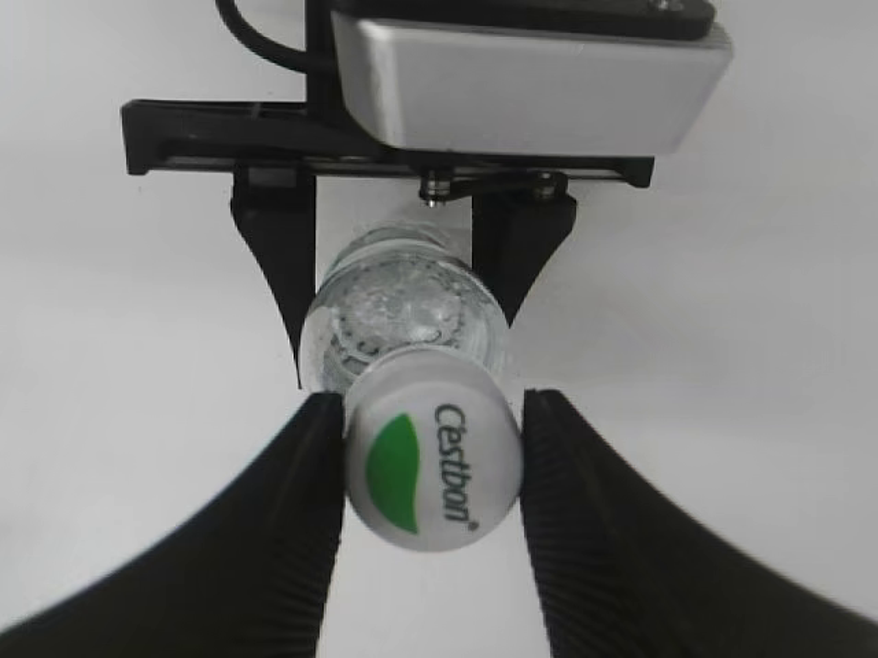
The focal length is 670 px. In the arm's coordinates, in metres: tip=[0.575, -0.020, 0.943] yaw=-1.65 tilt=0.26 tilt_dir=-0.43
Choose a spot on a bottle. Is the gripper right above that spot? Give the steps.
Bottle: at (404, 332)
Where the gripper would land: (436, 444)
Offset right in the image ≈ -0.004 m
Offset up in the image ≈ 0.013 m
Image right, in the arm's axes = (cos(yaw), sin(yaw)) = (cos(-1.65), sin(-1.65)) = (-0.079, -0.997)
Image up, in the arm's axes = (-sin(yaw), cos(yaw)) = (0.997, -0.079)
Move = offset right × image right + offset up × image up = -0.004 × (-0.079, -0.997) + 0.013 × (0.997, -0.079) = (0.013, 0.003) m
Target = tip + move = (0.575, -0.020) + (0.013, 0.003) = (0.588, -0.017) m
Length of the move = √(0.013² + 0.003²) = 0.013 m
Lined up (within 0.02 m)? 0.013 < 0.02, so yes
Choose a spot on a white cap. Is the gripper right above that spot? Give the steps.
White cap: at (434, 439)
Where the gripper would land: (436, 444)
Offset right in the image ≈ -0.003 m
Offset up in the image ≈ 0.008 m
Image right, in the arm's axes = (cos(yaw), sin(yaw)) = (cos(-1.65), sin(-1.65)) = (-0.079, -0.997)
Image up, in the arm's axes = (-sin(yaw), cos(yaw)) = (0.997, -0.079)
Move = offset right × image right + offset up × image up = -0.003 × (-0.079, -0.997) + 0.008 × (0.997, -0.079) = (0.008, 0.002) m
Target = tip + move = (0.575, -0.020) + (0.008, 0.002) = (0.583, -0.018) m
Length of the move = √(0.008² + 0.002²) = 0.008 m
Lined up (within 0.02 m)? 0.008 < 0.02, so yes
